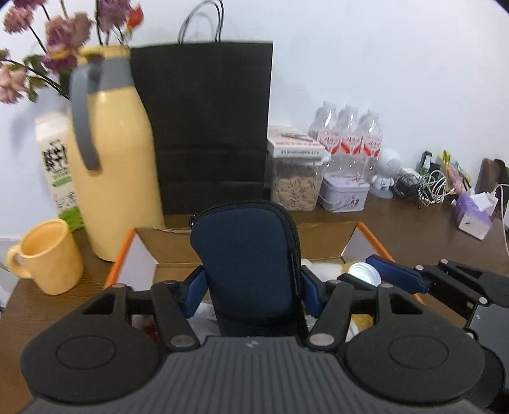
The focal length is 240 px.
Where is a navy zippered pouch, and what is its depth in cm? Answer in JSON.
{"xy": [248, 264], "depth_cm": 12.2}
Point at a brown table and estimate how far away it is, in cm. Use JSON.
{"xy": [398, 229], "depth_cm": 44.5}
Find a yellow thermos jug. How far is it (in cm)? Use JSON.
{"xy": [118, 178], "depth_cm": 26.5}
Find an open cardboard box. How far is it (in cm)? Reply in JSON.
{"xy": [165, 245], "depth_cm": 29.7}
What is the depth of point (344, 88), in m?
0.483
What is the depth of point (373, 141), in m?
0.510
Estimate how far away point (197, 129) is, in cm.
39.0
